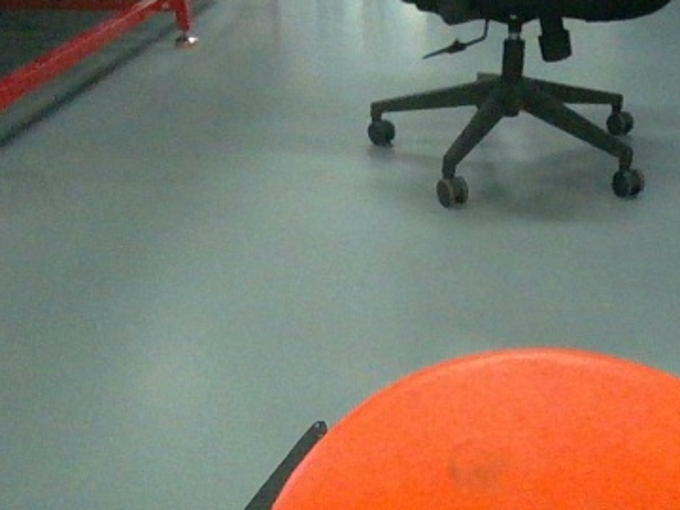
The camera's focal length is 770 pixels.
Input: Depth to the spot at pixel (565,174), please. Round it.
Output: approx. 65 in
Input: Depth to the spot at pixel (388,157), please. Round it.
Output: approx. 69 in
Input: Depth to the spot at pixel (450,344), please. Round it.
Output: approx. 44 in
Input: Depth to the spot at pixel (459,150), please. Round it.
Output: approx. 61 in
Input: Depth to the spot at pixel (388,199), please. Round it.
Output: approx. 62 in
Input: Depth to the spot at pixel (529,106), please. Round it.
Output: approx. 65 in
